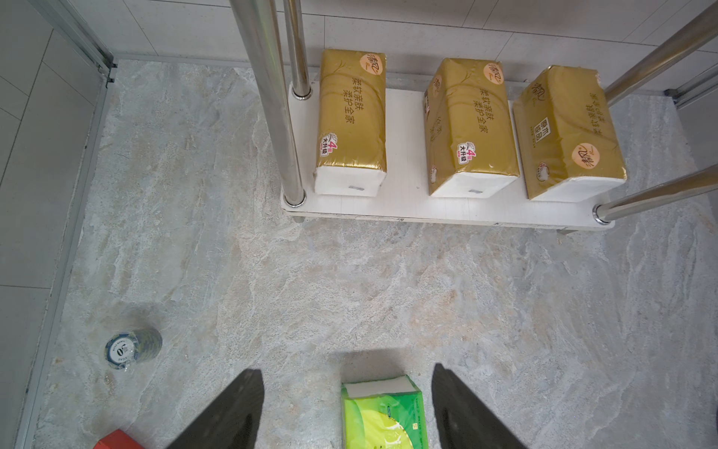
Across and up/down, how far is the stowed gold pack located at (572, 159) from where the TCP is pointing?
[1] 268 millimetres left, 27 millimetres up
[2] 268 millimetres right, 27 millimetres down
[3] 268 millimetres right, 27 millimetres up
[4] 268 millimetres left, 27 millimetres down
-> 3
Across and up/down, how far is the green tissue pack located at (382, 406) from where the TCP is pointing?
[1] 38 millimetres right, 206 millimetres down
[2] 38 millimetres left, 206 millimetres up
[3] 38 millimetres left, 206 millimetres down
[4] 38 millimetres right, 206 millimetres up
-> 1
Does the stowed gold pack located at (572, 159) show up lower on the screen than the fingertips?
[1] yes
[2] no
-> 2
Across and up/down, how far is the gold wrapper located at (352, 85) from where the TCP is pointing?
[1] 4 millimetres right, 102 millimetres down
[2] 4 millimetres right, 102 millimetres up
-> 2
